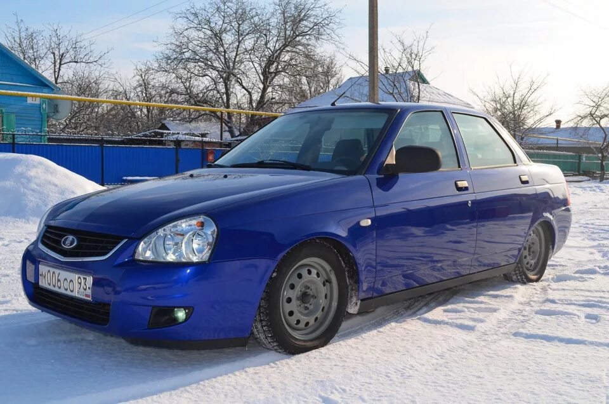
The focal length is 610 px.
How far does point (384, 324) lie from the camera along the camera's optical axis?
4.07m

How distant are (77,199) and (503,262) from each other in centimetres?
328

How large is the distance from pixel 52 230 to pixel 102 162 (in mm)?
11612

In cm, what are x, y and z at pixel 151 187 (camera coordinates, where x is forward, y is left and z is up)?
(380, 96, 9)

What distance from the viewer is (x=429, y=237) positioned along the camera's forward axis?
13.3 feet

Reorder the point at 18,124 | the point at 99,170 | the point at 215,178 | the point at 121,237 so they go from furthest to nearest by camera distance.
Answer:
the point at 18,124 → the point at 99,170 → the point at 215,178 → the point at 121,237

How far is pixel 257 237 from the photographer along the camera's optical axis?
3094mm

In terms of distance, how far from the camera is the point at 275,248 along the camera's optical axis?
123 inches

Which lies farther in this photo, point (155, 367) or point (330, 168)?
point (330, 168)

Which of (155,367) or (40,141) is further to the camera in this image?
(40,141)

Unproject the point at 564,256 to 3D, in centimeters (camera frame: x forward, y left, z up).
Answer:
(677, -290, -61)

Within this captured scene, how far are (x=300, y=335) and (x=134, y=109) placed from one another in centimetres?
3064

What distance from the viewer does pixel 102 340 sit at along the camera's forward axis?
359 centimetres

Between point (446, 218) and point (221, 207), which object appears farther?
point (446, 218)

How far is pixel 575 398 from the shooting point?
280 cm

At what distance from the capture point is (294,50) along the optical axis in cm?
3422

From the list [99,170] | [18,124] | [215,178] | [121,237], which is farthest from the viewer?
[18,124]

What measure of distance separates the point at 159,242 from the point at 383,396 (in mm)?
1298

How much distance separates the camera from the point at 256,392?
9.36 ft

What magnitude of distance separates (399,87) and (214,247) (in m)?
17.7

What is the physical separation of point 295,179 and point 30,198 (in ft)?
19.9

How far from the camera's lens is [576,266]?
241 inches

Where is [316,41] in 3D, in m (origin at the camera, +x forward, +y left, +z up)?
(34.38, -0.67, 9.08)
